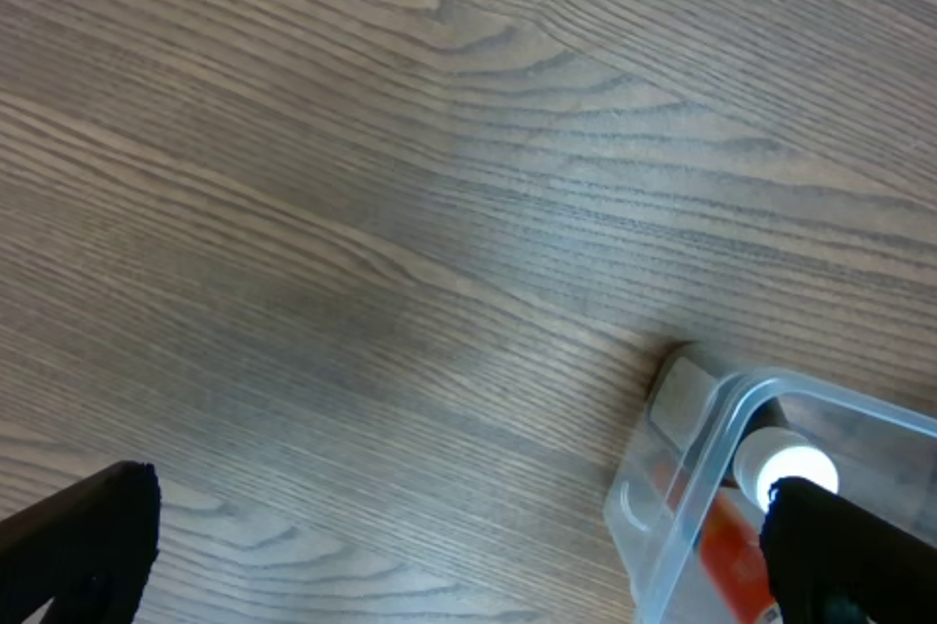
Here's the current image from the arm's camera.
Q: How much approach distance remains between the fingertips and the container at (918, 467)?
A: Around 19.5 centimetres forward.
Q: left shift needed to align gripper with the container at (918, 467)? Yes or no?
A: No.
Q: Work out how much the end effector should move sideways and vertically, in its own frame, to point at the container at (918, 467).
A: Move the gripper 25.3 centimetres right and 17.5 centimetres down.
